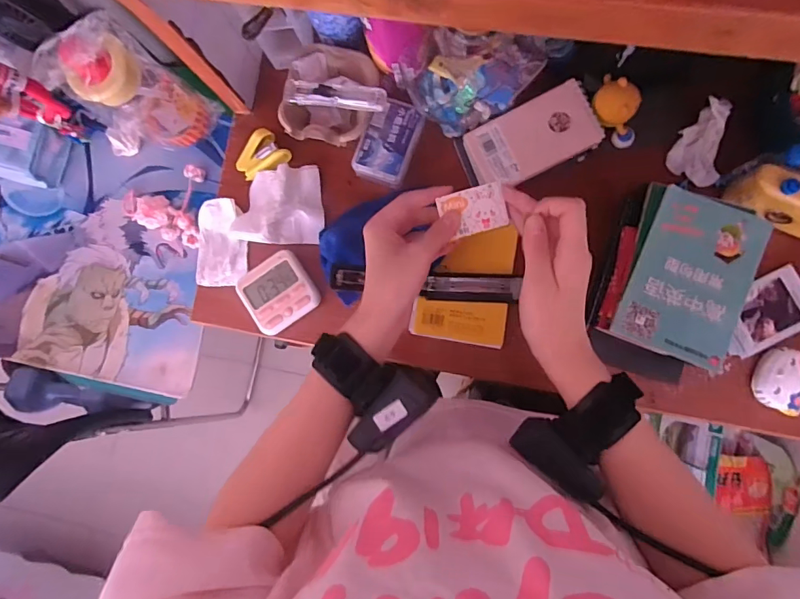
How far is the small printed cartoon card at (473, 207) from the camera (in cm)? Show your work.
Opposite edges: (438, 214), (503, 197)
Real size ≈ 5.7 cm
Apparent size = √((503 − 438)² + (214 − 197)²) = 67 px
Focal length ≈ 450 px
Depth = focal length × real size / apparent size = 450 × 5.7 / 67 = 38.3 cm
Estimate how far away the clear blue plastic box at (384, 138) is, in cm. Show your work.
Opposite edges: (403, 101), (373, 181)
Real size ≈ 9.7 cm
Apparent size = √((403 − 373)² + (181 − 101)²) = 85 px
Depth = focal length × real size / apparent size = 450 × 9.7 / 85 = 51.4 cm
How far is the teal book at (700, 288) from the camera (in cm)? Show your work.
Opposite edges: (712, 198), (658, 353)
Real size ≈ 14.8 cm
Apparent size = √((712 − 658)² + (353 − 198)²) = 164 px
Depth = focal length × real size / apparent size = 450 × 14.8 / 164 = 40.6 cm
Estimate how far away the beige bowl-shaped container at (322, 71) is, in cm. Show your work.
Opposite edges: (341, 47), (316, 140)
Real size ≈ 11.1 cm
Apparent size = √((341 − 316)² + (140 − 47)²) = 96 px
Depth = focal length × real size / apparent size = 450 × 11.1 / 96 = 52.0 cm
